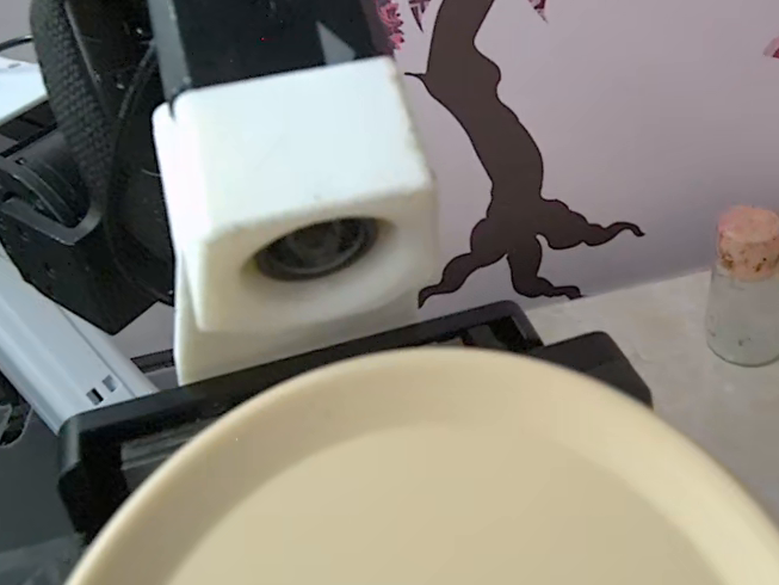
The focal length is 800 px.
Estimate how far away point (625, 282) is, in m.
0.819
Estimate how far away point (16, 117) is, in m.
0.290
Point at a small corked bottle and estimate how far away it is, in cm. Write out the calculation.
Location: (748, 314)
Edges: (747, 207), (747, 364)
Span in the image = 364 - 207 = 157 px
Physical span ≈ 12.2 cm
Depth = focal length × physical span / span in the image = 800 × 12.2 / 157 = 62.2 cm
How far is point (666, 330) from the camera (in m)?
0.700
